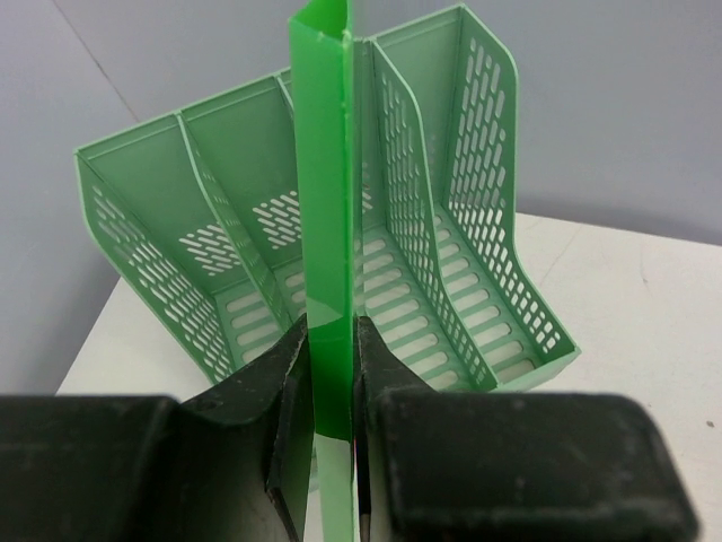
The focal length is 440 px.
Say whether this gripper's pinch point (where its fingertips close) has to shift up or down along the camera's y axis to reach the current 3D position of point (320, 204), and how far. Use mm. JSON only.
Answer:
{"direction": "up", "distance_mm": 30}

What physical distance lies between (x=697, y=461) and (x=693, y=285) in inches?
7.75

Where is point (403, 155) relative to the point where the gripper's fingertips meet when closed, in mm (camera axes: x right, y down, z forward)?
(50, -123, 241)

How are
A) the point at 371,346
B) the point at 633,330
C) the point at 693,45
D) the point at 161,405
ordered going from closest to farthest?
the point at 161,405 < the point at 371,346 < the point at 693,45 < the point at 633,330

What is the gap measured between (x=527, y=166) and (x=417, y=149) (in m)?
0.214

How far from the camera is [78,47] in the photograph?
50.3 cm

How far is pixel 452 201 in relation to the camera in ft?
1.672

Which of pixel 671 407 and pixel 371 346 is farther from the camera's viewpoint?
pixel 671 407

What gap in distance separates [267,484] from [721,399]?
0.553 meters

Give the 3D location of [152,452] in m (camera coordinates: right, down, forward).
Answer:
(-0.016, 0.014, 0.036)

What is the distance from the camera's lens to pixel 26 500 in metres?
0.030

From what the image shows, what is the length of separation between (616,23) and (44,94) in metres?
0.560

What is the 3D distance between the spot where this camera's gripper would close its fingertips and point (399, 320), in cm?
38.1

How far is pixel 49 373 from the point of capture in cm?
55.3

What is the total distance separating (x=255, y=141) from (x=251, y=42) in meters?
0.150

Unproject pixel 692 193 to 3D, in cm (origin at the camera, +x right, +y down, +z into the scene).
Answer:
(36.7, -8.8, 47.3)

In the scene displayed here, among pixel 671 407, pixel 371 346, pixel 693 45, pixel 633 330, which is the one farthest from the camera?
pixel 633 330

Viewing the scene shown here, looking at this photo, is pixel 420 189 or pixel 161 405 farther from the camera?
pixel 420 189

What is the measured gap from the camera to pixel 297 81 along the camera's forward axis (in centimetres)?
7.2

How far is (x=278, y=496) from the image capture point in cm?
7.3

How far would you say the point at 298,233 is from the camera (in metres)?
0.508

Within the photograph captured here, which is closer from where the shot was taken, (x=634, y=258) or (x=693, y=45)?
(x=693, y=45)

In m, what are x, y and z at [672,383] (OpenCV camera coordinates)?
(0.337, 0.113, 0.460)

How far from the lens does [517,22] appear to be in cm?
36.8

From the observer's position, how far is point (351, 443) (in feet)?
0.368

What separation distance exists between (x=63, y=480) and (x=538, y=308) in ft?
1.504

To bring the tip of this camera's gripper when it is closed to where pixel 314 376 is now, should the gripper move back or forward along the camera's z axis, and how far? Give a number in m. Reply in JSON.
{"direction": "back", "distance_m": 0.042}
